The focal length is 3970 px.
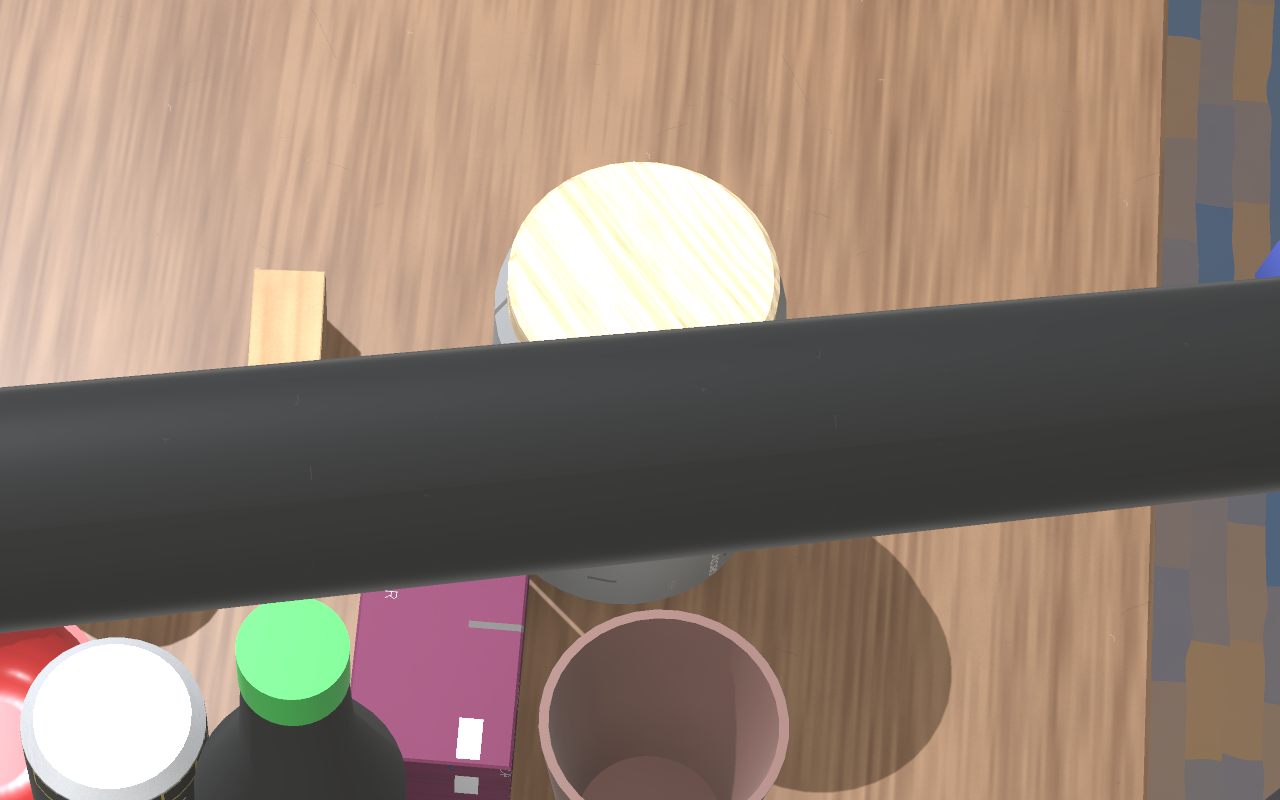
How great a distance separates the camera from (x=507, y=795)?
1.241 metres

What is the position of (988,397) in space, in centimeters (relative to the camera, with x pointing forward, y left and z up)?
(81.9, -7.2, 0.1)

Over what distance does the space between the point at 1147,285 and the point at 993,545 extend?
117 millimetres

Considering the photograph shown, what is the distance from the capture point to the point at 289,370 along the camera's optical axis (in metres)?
0.777

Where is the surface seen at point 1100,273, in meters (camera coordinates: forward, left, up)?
(1.376, -0.160, 0.044)

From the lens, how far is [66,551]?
746mm

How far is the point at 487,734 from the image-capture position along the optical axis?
4.026 ft

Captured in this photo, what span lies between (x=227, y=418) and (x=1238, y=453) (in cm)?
22.3

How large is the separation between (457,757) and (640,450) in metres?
0.449

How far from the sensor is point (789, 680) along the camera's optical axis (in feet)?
4.254

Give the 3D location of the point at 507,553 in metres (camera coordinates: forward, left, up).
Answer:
(0.787, 0.026, -0.030)

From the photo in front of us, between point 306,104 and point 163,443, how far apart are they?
0.647 metres

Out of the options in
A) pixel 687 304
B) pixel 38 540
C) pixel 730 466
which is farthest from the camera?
pixel 687 304

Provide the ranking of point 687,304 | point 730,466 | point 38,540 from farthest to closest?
1. point 687,304
2. point 730,466
3. point 38,540

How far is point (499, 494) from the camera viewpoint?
0.778 m

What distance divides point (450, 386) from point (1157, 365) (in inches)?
6.15

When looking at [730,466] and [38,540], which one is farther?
[730,466]

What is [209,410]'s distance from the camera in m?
0.761

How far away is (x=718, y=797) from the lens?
4.164 ft

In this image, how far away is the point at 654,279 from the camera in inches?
47.19

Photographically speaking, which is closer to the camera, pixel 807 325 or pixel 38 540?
pixel 38 540

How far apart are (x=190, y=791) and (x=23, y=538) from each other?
0.412 m

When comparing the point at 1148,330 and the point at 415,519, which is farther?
the point at 1148,330
